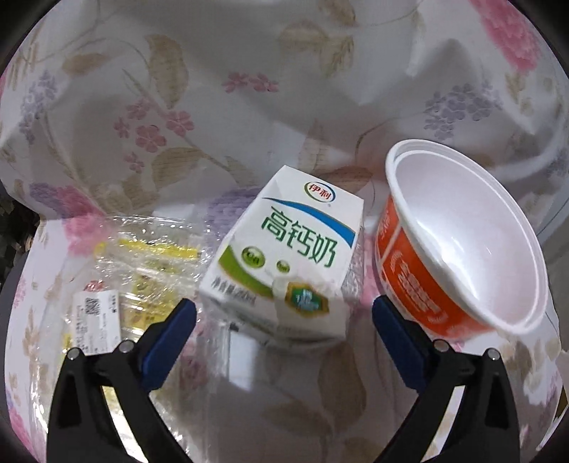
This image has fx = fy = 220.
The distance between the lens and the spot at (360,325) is 12.3 cm.
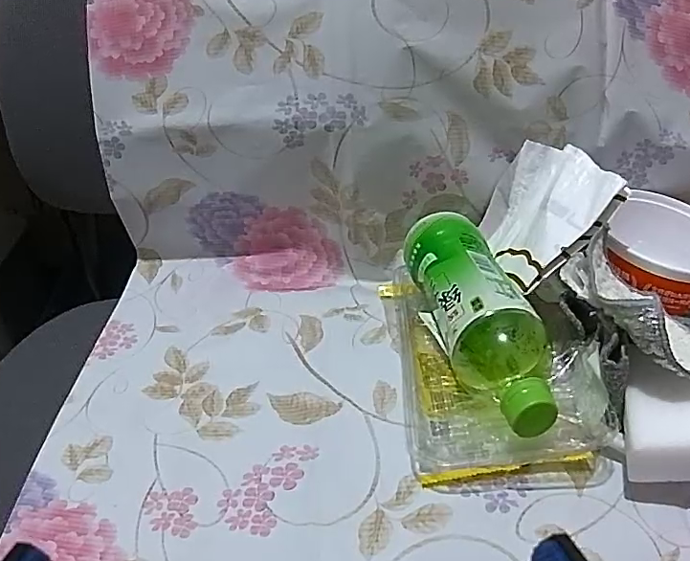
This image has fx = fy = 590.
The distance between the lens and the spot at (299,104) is 47.5 cm.
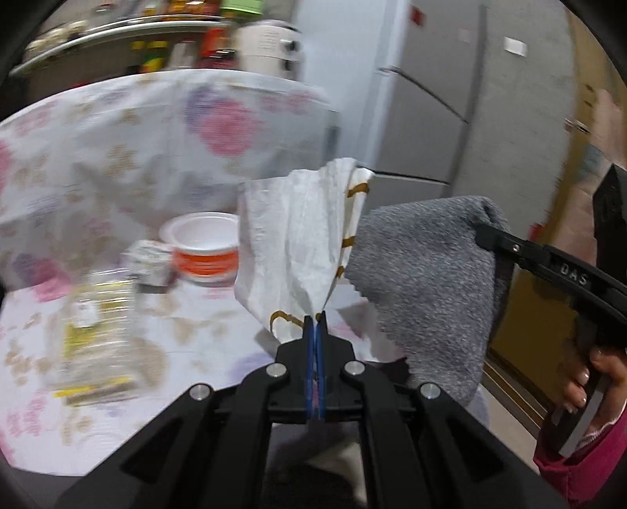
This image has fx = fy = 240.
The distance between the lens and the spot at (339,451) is 18.3 cm.
